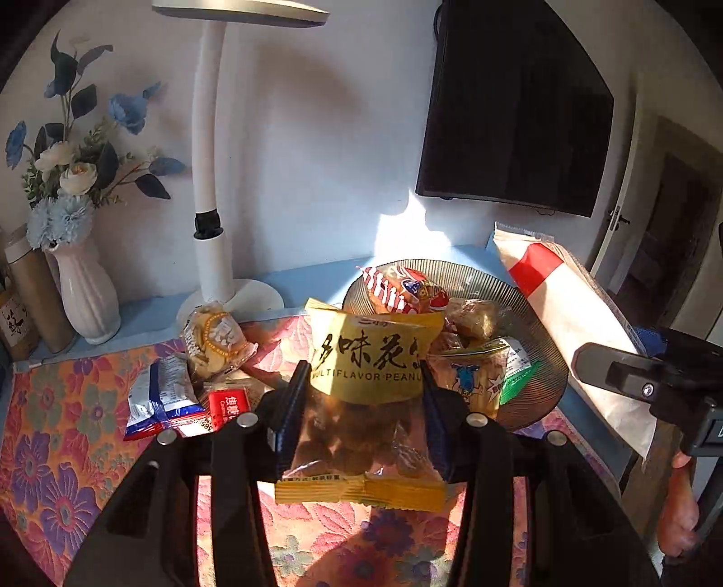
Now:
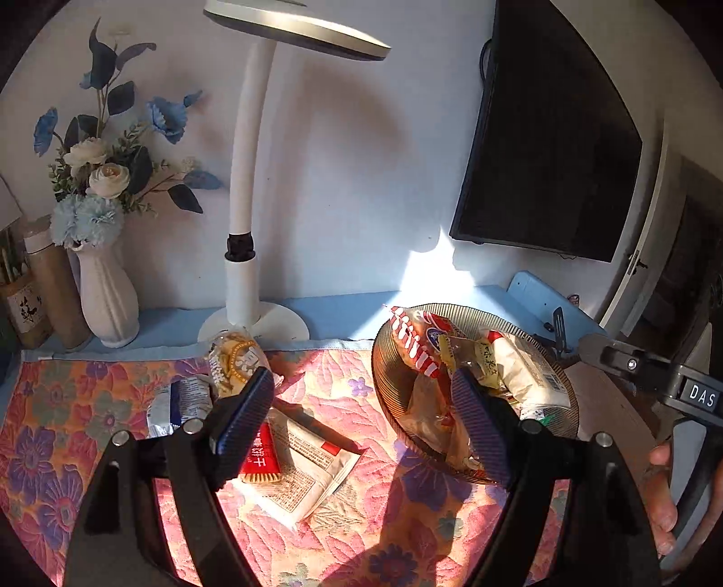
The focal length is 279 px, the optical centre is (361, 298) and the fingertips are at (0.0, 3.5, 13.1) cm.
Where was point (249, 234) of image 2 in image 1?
[215, 211]
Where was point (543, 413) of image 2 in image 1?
[529, 362]
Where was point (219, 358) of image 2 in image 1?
[194, 333]
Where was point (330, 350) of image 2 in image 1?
[305, 316]
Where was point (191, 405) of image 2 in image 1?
[170, 381]
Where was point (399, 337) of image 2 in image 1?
[375, 294]
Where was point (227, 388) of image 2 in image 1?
[203, 360]
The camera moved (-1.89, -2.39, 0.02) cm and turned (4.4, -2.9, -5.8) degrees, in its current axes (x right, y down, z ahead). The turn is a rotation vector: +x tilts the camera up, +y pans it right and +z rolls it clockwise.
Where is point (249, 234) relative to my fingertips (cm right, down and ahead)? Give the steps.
Match in image 1: (215, 211)
Lens distortion: too large to triangulate
Depth by eye ≈ 32.5 cm
Right of the camera ≈ -14.1 cm
Down from the camera ≈ -8.1 cm
Offset = (right, down, depth) - fingertips = (-14.1, -8.1, 32.5) - (0.0, 3.5, 13.1) = (-14.1, -11.6, 19.4) cm
Is that point where the fingertips would close? no
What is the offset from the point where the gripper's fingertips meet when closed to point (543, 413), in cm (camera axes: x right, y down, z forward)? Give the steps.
Match in image 1: (529, 362)
Lens distortion: too large to triangulate
Depth by eye ≈ 23.6 cm
Right of the camera ≈ 19.6 cm
Down from the camera ≈ 12.5 cm
Offset = (right, down, depth) - fingertips = (19.6, 12.5, 23.6) - (0.0, 3.5, 13.1) = (19.6, 9.0, 10.5) cm
Is that point where the fingertips would close? no
